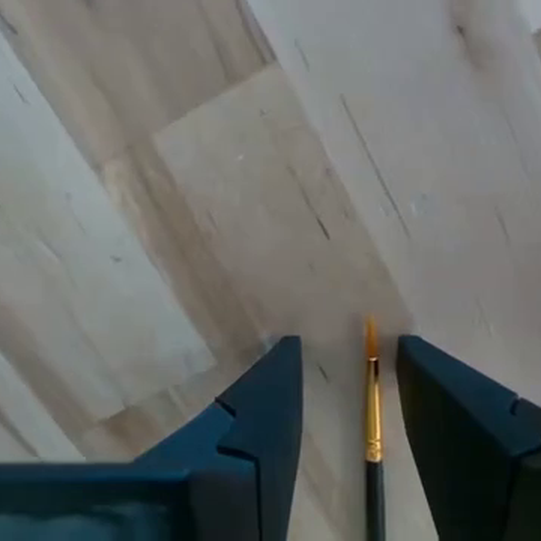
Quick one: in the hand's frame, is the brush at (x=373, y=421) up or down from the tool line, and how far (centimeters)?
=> Down by 1.8 centimeters
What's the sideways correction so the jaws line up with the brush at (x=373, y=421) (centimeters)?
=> Right by 0.4 centimeters
